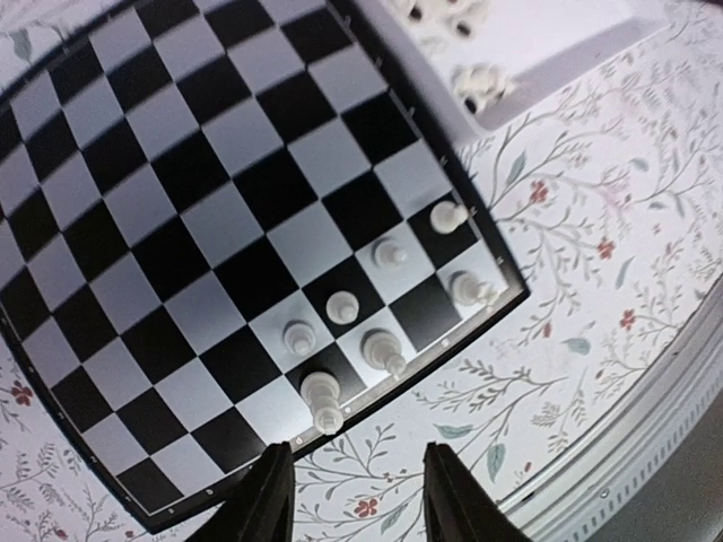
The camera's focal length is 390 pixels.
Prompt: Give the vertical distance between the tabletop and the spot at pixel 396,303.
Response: 1.7cm

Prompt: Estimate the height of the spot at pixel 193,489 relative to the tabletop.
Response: 1.7cm

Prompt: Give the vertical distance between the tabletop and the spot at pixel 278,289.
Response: 1.8cm

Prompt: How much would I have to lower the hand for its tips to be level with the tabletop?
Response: 11.5cm

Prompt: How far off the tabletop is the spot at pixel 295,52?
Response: 1.7cm

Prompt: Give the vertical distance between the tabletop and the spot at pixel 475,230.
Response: 1.6cm

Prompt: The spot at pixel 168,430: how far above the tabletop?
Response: 1.7cm

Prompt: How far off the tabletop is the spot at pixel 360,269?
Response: 1.7cm

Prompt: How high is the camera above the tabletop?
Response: 20.6cm

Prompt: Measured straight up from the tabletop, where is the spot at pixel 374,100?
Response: 1.7cm

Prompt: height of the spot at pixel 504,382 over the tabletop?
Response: 0.0cm

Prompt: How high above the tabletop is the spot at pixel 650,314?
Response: 0.0cm

